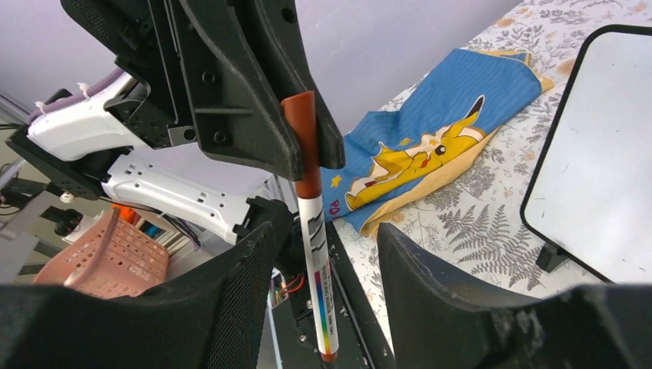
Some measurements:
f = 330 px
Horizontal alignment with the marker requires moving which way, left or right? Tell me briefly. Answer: Left!
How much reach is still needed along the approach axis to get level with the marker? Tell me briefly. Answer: Approx. 16 millimeters.
